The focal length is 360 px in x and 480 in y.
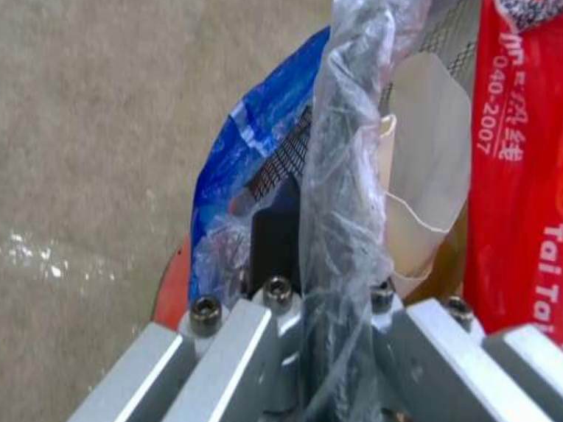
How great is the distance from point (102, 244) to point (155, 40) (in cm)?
30.9

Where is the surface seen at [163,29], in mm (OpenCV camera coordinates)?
(-213, -245, 629)

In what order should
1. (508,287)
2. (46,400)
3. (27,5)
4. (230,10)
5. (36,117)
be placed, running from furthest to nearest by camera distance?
(230,10) → (27,5) → (36,117) → (46,400) → (508,287)

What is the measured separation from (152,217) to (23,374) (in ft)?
0.632

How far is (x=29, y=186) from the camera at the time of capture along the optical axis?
0.440m

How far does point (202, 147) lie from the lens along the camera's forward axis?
55.1cm

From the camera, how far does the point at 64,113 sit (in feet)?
1.636

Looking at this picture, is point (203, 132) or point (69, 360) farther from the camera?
point (203, 132)

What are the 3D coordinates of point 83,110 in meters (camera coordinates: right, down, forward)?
(-0.290, -0.111, 0.510)

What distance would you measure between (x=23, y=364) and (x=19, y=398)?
25 mm

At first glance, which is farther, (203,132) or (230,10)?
(230,10)

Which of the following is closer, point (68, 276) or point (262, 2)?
point (68, 276)

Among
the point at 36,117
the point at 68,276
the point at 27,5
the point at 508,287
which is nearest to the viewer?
the point at 508,287

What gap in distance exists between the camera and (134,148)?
51.2cm

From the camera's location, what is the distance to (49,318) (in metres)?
0.389

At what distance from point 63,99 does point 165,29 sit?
0.677 ft

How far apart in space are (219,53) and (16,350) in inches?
18.29

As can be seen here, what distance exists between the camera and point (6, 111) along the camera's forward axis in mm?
470

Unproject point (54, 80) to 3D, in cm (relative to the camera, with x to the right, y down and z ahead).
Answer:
(-33.7, -14.6, 51.4)

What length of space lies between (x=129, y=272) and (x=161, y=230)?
60 millimetres

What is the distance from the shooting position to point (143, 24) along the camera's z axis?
0.618 m

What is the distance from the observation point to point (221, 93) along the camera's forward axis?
61.1cm

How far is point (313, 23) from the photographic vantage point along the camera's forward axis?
783 mm
